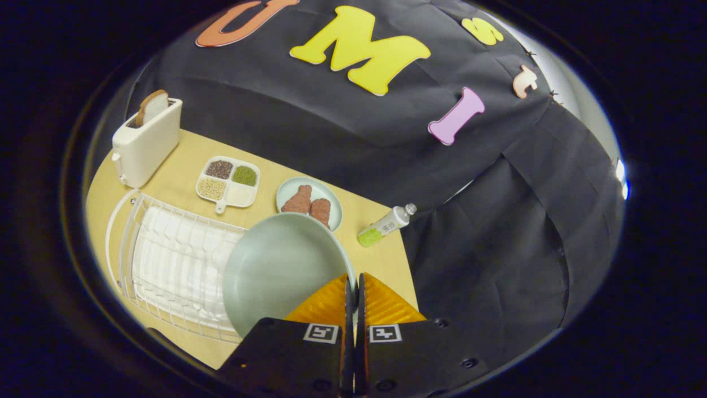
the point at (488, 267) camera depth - 66.8 cm
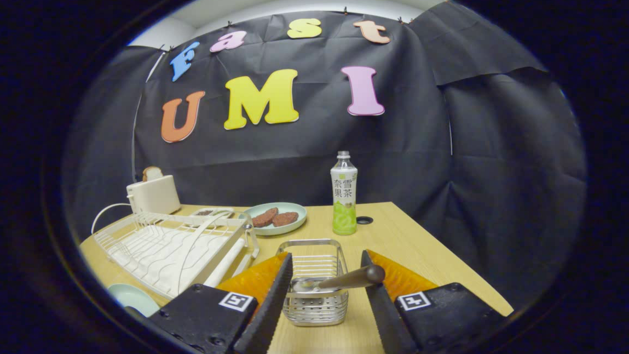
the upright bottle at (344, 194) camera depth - 37.1 cm
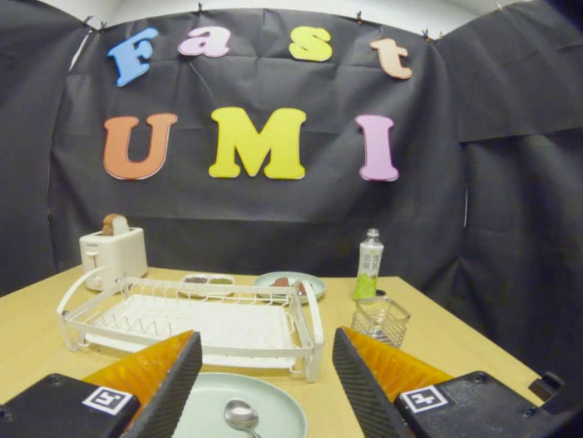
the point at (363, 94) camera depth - 95.7 cm
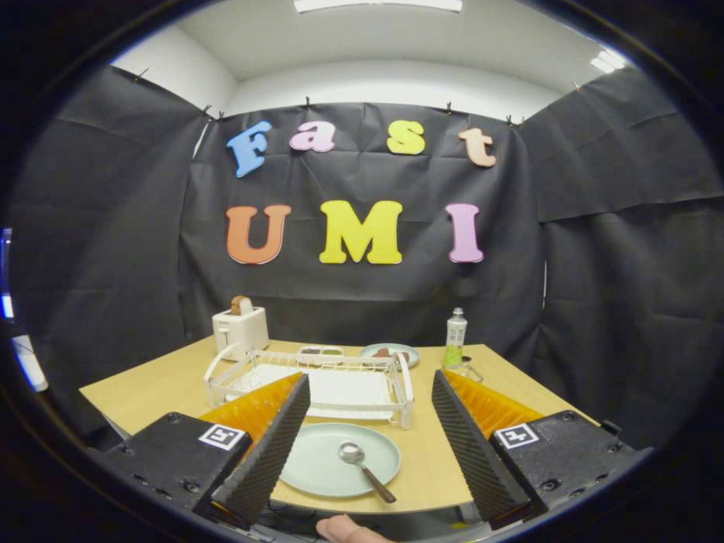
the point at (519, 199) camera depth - 99.7 cm
